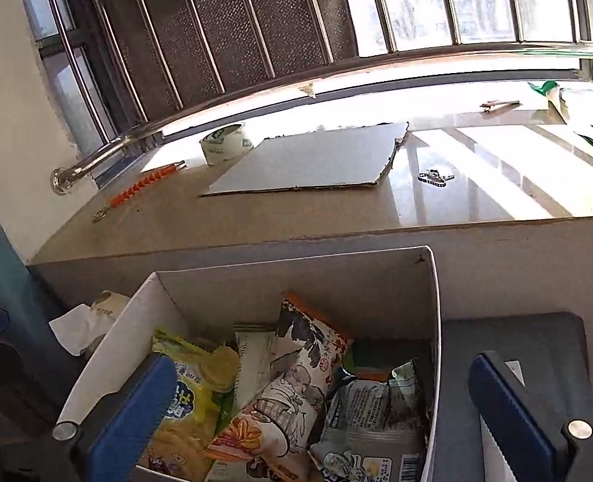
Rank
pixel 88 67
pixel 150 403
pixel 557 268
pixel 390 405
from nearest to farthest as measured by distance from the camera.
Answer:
pixel 150 403
pixel 390 405
pixel 557 268
pixel 88 67

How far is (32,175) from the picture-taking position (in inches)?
24.47

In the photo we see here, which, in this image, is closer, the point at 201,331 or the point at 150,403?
the point at 150,403

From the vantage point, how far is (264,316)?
1.190 ft

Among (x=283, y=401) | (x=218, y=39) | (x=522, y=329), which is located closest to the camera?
(x=283, y=401)

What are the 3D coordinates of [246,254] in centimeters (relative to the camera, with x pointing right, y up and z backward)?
(-5.3, -1.4, -37.0)

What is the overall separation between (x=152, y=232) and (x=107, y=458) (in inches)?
17.39

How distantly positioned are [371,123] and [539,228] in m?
0.374

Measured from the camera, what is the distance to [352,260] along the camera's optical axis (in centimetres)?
29.6

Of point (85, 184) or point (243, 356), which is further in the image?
point (85, 184)

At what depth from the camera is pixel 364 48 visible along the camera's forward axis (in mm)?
622

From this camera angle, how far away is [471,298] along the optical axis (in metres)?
0.323

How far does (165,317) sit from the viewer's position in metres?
0.374

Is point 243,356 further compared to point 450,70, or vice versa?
point 450,70

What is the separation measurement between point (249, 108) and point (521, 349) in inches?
30.68

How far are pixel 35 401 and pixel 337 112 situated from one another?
3.047 ft

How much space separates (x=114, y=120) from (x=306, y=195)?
75.7 cm

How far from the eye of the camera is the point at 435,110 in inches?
21.70

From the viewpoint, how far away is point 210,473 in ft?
0.816

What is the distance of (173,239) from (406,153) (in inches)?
12.45

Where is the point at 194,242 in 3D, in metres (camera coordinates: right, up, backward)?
(-0.120, -0.001, -0.405)

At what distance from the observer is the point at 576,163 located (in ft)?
1.002

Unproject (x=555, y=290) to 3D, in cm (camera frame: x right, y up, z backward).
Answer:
(25.9, -4.8, -28.4)
